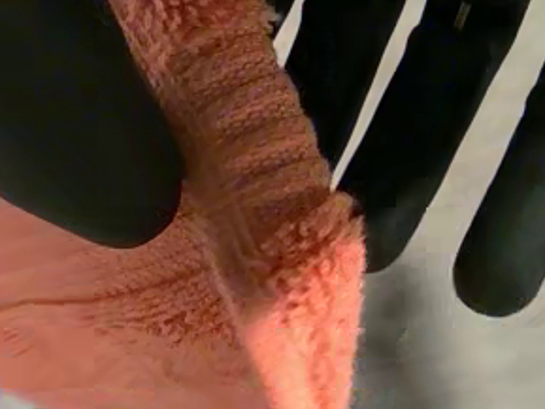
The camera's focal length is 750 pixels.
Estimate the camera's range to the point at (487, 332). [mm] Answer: about 622 millimetres
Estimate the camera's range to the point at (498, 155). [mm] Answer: about 603 millimetres
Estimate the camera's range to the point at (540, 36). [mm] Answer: about 583 millimetres
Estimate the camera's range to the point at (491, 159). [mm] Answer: about 605 millimetres
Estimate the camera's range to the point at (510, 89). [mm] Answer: about 595 millimetres
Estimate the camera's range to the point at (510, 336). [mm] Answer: about 616 millimetres
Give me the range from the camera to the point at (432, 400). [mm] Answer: about 643 millimetres
